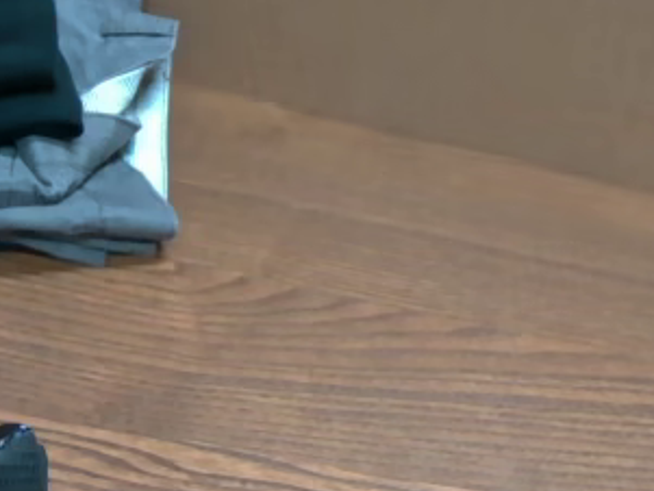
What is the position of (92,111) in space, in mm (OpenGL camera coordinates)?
(-128, 74, -397)

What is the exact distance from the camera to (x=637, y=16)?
1.752ft

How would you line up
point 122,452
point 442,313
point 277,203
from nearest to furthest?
point 122,452 < point 442,313 < point 277,203

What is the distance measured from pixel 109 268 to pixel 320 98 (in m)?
0.277

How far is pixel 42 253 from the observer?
0.383 metres

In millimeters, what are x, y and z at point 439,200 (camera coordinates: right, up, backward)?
(85, 33, -521)

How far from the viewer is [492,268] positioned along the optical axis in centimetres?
45.7

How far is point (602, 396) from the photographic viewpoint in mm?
373

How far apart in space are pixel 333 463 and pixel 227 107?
35.4cm

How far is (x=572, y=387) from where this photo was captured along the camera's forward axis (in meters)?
0.373

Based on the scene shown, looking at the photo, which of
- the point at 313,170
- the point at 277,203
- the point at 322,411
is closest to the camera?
the point at 322,411

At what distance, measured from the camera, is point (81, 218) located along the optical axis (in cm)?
36.1

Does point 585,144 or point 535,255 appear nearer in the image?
point 535,255

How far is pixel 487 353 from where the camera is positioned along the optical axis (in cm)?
38.4

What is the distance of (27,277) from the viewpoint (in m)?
0.365

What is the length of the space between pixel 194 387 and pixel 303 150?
0.847 feet

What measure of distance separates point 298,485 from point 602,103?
1.424ft

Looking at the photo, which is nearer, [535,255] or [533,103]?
[535,255]

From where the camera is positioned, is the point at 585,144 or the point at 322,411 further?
the point at 585,144

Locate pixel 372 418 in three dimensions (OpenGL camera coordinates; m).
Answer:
(0.022, -0.080, -0.330)

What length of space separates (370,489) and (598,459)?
119 mm

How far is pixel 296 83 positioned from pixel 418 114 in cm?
10.6

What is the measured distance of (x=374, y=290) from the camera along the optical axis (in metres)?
0.413
